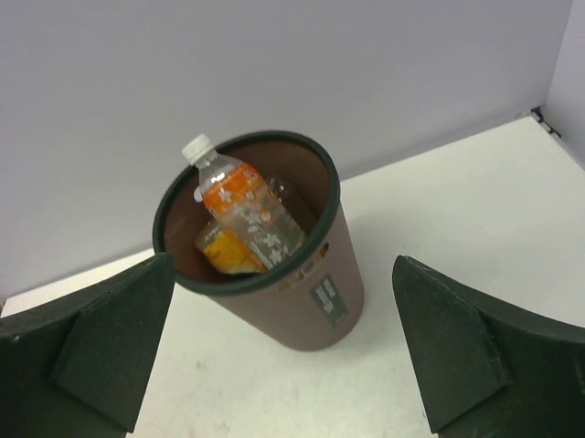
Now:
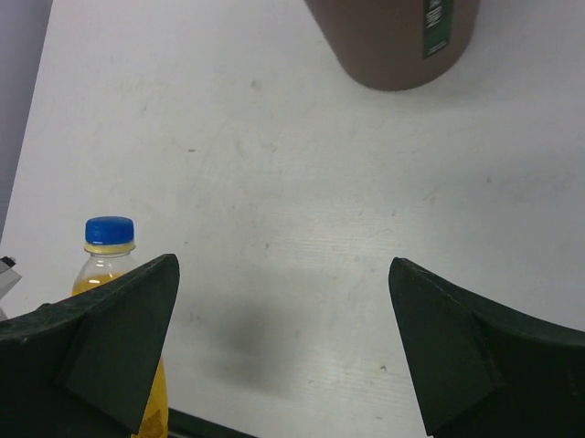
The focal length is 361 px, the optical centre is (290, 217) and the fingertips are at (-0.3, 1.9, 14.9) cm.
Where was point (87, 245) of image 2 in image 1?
out of view
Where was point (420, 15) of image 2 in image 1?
[319, 310]
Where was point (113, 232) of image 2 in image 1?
out of view
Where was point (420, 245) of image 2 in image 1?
out of view
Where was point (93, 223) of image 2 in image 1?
out of view
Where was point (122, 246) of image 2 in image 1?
out of view
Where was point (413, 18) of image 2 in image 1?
[314, 313]
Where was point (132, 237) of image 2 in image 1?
out of view
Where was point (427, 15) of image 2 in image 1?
[324, 308]
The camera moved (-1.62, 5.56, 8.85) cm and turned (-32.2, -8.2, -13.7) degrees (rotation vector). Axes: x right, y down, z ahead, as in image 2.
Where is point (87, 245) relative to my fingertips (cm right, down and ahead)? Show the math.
Same point in image 1: out of view, so can't triangulate
Depth: about 23.8 cm
Right of the camera = (x - centre x) * depth / focal length = (87 - 290) * 23.8 / 361 = -13.4 cm
Down from the camera = (y - centre y) * depth / focal length = (245 - 217) * 23.8 / 361 = 1.8 cm
From the fingertips = (right, down, depth) - fingertips = (-13.4, 1.8, 23.8) - (-0.3, 1.9, 14.9) = (-13.1, -0.1, 8.9) cm
Would closing now pinch that exact spot? no
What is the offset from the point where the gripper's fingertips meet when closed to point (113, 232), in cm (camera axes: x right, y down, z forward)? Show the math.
Same point in image 1: out of view, so can't triangulate
Depth: about 23.6 cm
Right of the camera = (x - centre x) * depth / focal length = (113 - 290) * 23.6 / 361 = -11.6 cm
Down from the camera = (y - centre y) * depth / focal length = (232 - 217) * 23.6 / 361 = 1.0 cm
From the fingertips = (right, down, depth) - fingertips = (-11.6, 1.0, 23.6) - (-0.3, 1.9, 14.9) = (-11.3, -0.9, 8.7) cm
Would closing now pinch that exact spot? no
